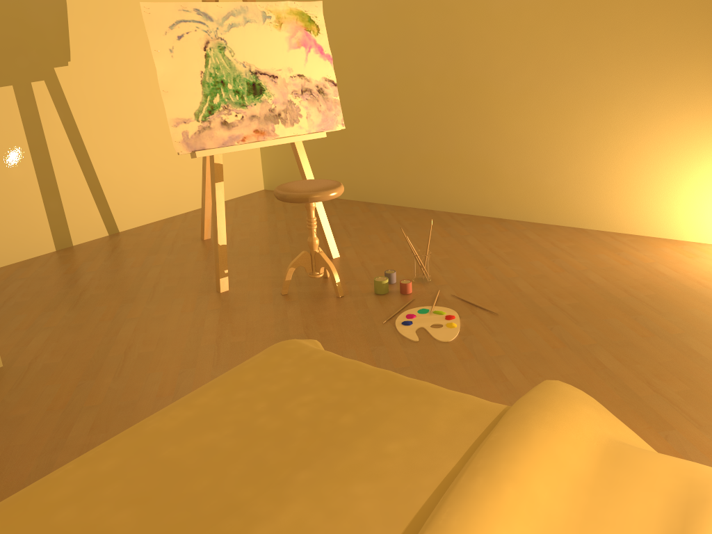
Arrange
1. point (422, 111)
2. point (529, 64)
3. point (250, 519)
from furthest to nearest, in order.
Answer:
point (422, 111) > point (529, 64) > point (250, 519)

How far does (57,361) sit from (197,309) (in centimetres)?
69

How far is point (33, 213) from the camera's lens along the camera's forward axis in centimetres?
399

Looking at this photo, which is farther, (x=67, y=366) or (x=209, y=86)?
(x=209, y=86)

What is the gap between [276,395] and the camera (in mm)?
1458

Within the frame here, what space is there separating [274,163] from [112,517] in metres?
4.59

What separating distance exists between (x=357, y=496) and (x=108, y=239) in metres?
3.73

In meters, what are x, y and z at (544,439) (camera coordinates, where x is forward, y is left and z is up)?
(1.16, -0.35, -0.32)

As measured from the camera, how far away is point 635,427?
197 cm

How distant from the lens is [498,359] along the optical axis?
2.43m

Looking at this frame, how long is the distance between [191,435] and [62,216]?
3.34 meters

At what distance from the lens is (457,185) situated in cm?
445

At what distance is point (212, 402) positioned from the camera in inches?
56.8

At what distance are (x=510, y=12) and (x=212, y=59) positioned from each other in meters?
1.92

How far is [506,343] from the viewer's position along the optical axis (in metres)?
2.56

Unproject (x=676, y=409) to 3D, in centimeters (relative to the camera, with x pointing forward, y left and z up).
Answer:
(205, -106, -47)

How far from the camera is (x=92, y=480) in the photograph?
3.94 ft

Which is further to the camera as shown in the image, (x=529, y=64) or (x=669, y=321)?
(x=529, y=64)

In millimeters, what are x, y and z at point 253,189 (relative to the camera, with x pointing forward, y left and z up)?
(5537, 921, 696)

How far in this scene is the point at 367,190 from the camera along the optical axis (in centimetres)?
494

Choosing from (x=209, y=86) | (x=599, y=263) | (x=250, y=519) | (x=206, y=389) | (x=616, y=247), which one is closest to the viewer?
(x=250, y=519)

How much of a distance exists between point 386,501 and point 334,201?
160 inches

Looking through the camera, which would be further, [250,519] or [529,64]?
[529,64]
